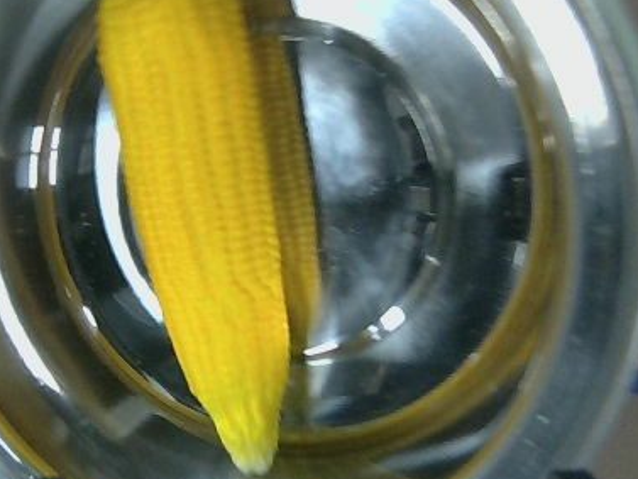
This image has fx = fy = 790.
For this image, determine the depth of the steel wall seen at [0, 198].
I'd say 28.9 cm.
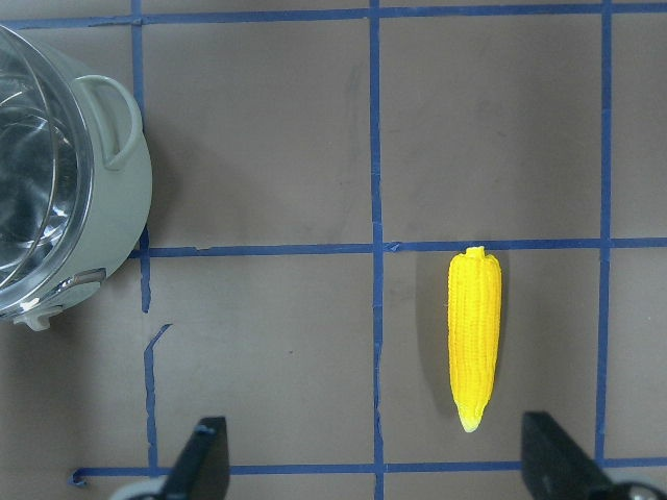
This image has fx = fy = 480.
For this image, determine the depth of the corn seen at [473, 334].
I'd say 46.4 cm.
